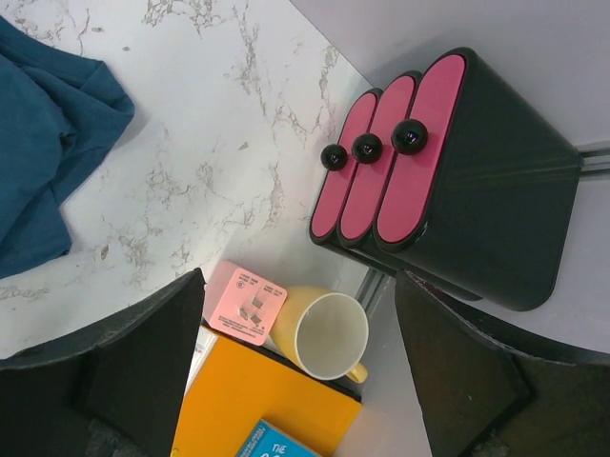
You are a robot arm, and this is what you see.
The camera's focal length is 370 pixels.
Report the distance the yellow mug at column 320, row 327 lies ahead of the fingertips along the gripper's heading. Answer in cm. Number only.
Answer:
9.3
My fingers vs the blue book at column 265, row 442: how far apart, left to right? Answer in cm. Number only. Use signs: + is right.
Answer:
-3.8
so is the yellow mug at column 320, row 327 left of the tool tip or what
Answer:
No.
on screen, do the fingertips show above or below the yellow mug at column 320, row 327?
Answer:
Above.
